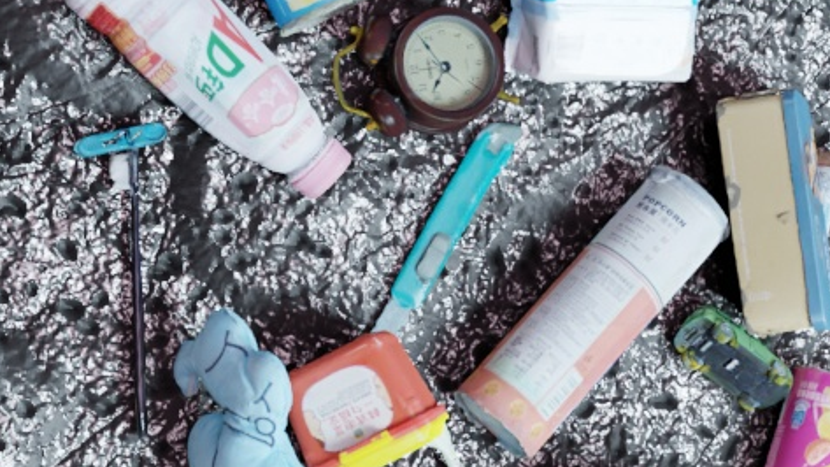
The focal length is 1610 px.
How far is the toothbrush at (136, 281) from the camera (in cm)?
100.9
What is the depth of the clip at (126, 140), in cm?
100.4
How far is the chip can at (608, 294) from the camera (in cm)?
109.6
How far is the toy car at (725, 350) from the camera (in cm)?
115.1
